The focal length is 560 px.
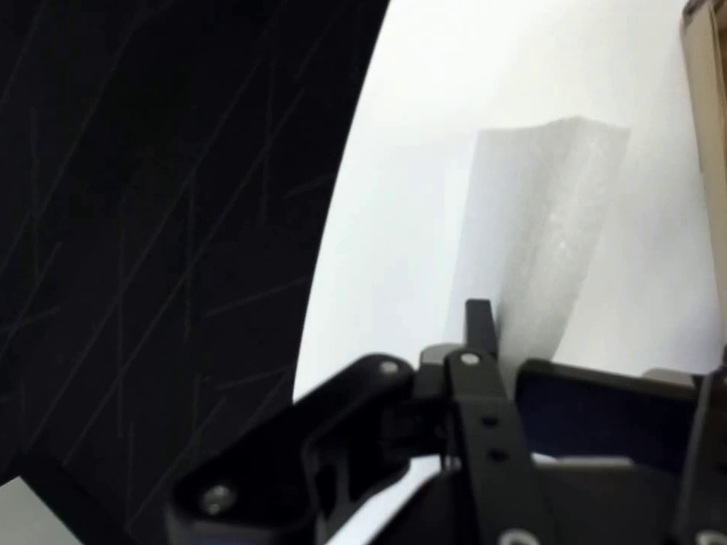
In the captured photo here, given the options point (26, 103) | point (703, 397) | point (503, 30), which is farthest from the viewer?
point (26, 103)

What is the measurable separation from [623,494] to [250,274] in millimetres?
1084

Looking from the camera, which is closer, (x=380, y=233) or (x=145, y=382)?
(x=380, y=233)

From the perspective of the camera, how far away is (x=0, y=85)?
48.87 inches

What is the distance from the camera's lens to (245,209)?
110.2 centimetres

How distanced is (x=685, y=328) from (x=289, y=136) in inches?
35.98

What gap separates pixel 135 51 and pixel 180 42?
0.347 feet

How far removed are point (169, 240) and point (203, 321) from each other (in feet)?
0.60

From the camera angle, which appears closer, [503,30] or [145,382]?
[503,30]

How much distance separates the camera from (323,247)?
25.3cm

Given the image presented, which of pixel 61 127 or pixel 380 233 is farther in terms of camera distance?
pixel 61 127

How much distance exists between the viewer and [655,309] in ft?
0.69

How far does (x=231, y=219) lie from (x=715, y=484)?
1.09m

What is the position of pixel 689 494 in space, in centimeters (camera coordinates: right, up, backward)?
(4.5, -3.1, -7.6)

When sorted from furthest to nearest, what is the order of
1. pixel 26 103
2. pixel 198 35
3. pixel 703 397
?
pixel 26 103 > pixel 198 35 > pixel 703 397

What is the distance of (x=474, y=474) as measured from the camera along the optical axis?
3.25 inches

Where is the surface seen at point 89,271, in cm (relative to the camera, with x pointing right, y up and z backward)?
(-60.9, 0.2, -125.2)

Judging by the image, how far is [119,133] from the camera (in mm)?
1157

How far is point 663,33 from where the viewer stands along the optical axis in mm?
195

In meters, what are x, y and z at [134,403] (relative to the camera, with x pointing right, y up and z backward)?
(-0.524, -0.300, -1.284)

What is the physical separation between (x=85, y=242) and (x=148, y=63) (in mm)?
417

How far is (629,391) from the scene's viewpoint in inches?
4.53

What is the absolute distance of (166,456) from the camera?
1.28 meters
